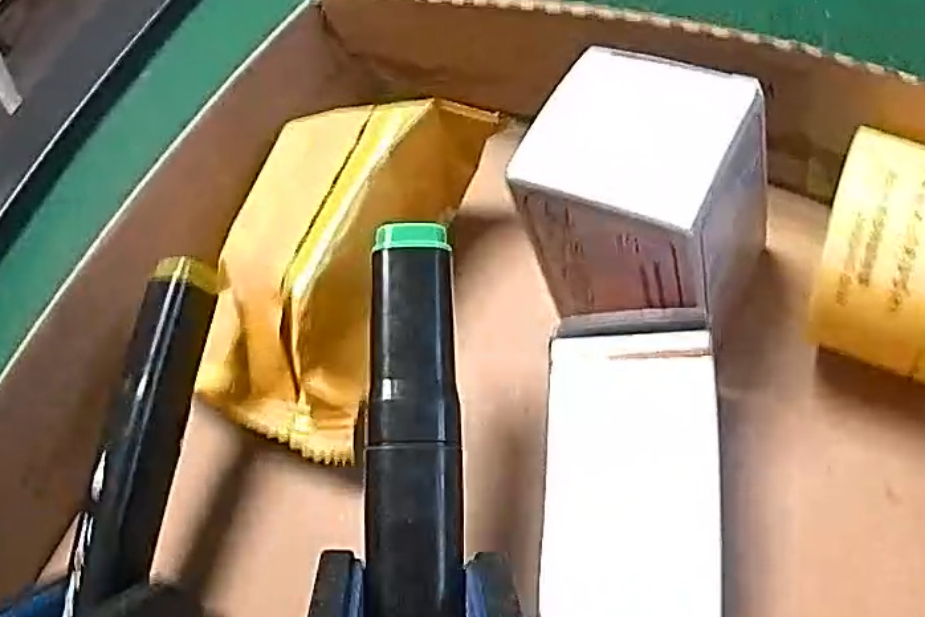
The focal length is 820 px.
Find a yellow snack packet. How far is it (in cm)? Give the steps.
Pixel: (308, 268)
Edge pixels: (253, 432), (397, 101)
Size in pixels = √((397 − 253)² + (432 − 101)²) = 361 px
Actual size ≈ 7.5 cm
Distance = focal length × actual size ÷ size in pixels = 820 × 7.5 ÷ 361 = 17.0 cm
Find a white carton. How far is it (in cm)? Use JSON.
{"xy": [647, 194], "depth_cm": 11.8}
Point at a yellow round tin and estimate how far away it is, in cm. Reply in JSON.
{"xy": [916, 268], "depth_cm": 10.7}
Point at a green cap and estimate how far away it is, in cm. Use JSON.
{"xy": [411, 458], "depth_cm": 12.1}
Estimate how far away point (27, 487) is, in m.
0.188
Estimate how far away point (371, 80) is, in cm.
21.7
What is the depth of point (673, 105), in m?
0.123
